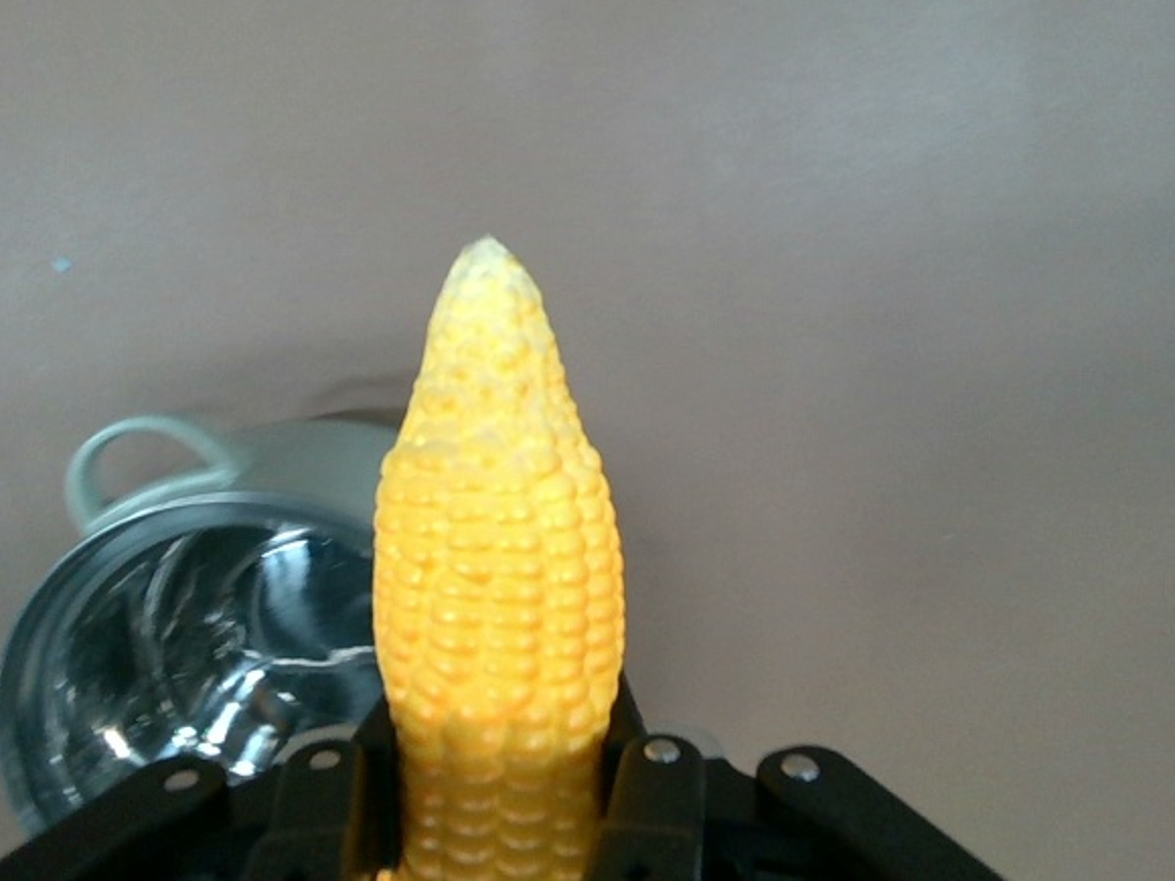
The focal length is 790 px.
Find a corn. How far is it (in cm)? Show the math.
Position in the image: (501, 566)
Endpoints: (375, 559), (620, 559)
Apparent size = 620 - 375 = 245 px
Physical size ≈ 3.9 cm
Depth = focal length · physical size / apparent size = 790 · 3.9 / 245 = 12.6 cm
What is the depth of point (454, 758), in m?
0.12
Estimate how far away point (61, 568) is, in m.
0.32
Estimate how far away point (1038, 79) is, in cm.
39.7
